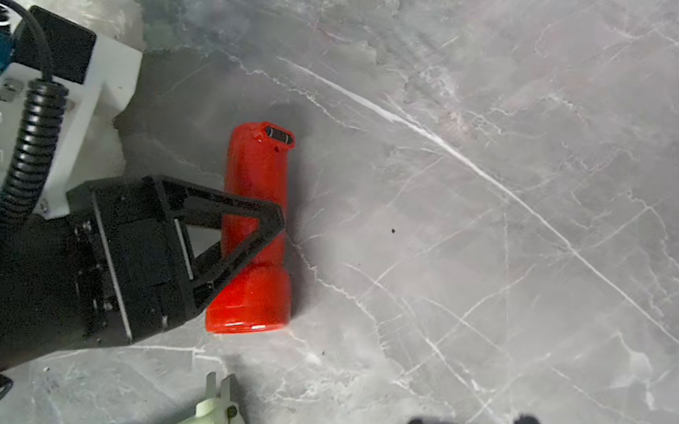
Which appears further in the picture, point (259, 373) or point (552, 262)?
point (259, 373)

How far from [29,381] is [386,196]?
11.41 inches

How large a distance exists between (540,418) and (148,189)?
0.221 m

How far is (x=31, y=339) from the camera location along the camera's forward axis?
0.217m

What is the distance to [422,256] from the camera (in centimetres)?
28.5

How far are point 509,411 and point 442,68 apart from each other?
0.694ft

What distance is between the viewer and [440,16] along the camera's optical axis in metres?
0.330

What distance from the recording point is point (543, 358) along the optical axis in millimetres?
235

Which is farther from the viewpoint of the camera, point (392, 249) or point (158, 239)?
point (392, 249)

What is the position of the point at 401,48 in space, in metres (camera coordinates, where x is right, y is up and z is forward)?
(0.048, 0.114, 0.339)

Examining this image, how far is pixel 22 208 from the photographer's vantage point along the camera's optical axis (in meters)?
0.218

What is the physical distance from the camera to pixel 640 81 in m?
0.246

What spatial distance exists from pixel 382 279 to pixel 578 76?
17.5cm

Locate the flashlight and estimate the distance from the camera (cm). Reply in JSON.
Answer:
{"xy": [252, 167], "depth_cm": 31.3}

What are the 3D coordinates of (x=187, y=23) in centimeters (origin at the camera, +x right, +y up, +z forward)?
(-13.0, 16.1, 45.6)

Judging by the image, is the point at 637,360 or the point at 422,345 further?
the point at 422,345

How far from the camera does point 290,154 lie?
357 millimetres

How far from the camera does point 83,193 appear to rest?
23.4 cm
